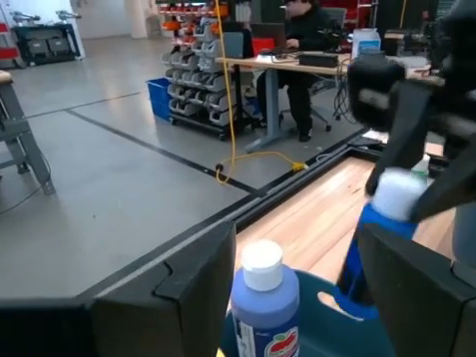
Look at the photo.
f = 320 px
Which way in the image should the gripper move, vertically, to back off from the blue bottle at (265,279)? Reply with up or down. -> up
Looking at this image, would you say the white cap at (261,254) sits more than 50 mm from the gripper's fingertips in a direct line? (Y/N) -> Y
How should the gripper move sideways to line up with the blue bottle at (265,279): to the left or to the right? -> left
